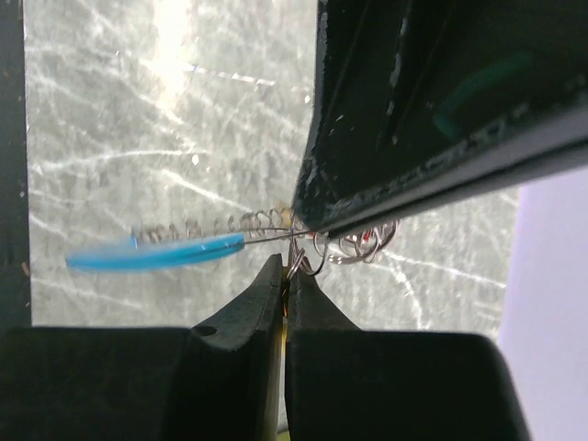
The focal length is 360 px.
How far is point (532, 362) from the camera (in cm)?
63.0
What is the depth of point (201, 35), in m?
0.338
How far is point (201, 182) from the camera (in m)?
0.359
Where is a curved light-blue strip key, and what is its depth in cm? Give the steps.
Location: (123, 256)
Endpoints: (66, 257), (243, 248)
Span in pixels = √((243 - 66)² + (257 - 248)²) = 177 px
Real span ≈ 16.2 cm
Depth = focal length · real span / span in pixels = 360 · 16.2 / 177 = 32.9 cm
